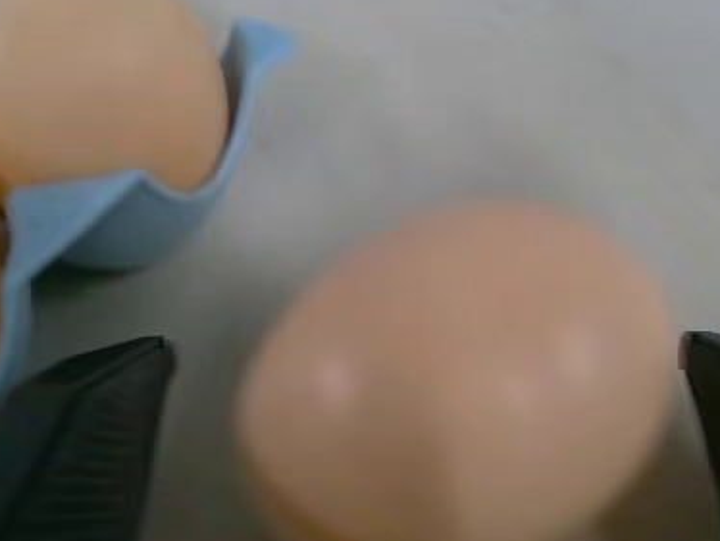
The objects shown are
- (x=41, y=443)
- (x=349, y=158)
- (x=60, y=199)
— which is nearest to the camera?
(x=41, y=443)

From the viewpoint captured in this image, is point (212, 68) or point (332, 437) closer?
point (332, 437)

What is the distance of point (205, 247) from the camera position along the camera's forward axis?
0.412 feet

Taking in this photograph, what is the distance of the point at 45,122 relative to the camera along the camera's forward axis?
10.1cm

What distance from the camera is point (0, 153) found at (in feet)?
0.336

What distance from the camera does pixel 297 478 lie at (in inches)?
3.11

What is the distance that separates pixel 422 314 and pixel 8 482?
0.133 ft

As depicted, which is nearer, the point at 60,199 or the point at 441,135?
the point at 60,199

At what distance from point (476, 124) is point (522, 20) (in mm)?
36

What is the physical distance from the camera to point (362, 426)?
76 millimetres

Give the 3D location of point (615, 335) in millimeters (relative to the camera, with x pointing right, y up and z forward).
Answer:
(27, -7, 79)

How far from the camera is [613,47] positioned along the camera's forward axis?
159 mm

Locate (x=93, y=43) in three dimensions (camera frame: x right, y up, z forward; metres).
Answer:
(-0.035, 0.030, 0.102)

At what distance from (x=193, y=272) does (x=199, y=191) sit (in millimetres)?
15

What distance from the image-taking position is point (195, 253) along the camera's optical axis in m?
0.125

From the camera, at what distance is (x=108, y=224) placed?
110 millimetres

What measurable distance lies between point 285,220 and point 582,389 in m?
0.067

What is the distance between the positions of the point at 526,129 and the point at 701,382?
6.8cm

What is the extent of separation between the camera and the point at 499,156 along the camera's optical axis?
0.459 feet

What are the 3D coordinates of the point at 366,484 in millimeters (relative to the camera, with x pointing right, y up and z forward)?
(1, -22, 76)

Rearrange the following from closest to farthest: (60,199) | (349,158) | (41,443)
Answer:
1. (41,443)
2. (60,199)
3. (349,158)

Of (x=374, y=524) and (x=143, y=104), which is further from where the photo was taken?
(x=143, y=104)

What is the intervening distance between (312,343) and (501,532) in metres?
0.028
